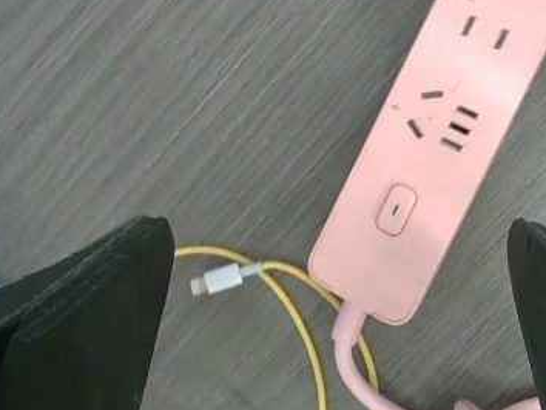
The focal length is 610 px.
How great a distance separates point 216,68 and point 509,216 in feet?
0.450

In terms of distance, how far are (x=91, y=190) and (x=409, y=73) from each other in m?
0.150

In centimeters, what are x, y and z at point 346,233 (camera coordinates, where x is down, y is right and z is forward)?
(1.0, 2.7, 22.1)

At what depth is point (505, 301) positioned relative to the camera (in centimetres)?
23.3

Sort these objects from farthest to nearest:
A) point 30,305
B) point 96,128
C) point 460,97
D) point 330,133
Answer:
point 96,128
point 330,133
point 460,97
point 30,305

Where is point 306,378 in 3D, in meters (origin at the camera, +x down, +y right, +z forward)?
(0.071, 0.014, 0.256)

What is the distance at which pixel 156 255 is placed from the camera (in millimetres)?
142

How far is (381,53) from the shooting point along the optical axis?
0.795ft

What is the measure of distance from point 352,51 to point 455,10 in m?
0.051

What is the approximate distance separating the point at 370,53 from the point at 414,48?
1.31 inches

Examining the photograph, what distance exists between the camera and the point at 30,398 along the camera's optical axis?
90mm

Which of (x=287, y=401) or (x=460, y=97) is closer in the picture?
(x=460, y=97)

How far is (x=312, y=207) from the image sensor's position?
253mm

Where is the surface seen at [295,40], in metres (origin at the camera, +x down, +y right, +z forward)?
(-0.069, 0.010, 0.252)

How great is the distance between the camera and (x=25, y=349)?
0.288ft

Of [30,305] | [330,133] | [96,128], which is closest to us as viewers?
[30,305]

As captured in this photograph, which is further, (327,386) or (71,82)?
(71,82)

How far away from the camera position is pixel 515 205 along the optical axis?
23.0 cm

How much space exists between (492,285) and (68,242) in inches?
7.24

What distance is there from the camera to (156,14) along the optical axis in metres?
0.269

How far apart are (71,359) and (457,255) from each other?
17.1 cm

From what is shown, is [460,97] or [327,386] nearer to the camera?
[460,97]

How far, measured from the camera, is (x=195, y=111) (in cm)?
26.5
